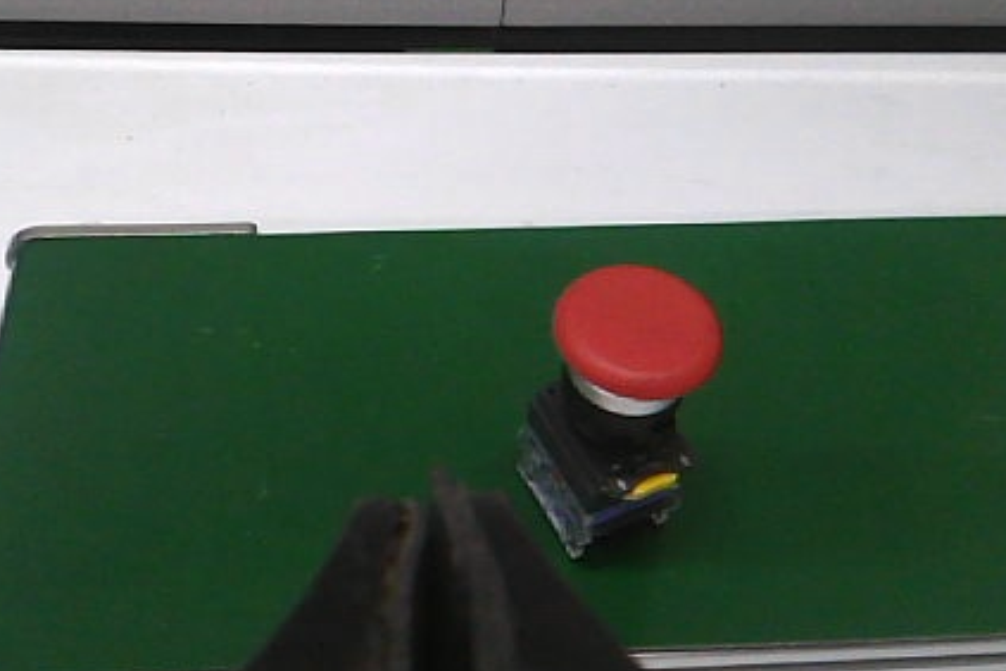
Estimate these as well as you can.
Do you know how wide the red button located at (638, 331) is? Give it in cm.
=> Maybe 3.7 centimeters.
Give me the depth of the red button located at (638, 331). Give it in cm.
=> 26.0 centimeters.
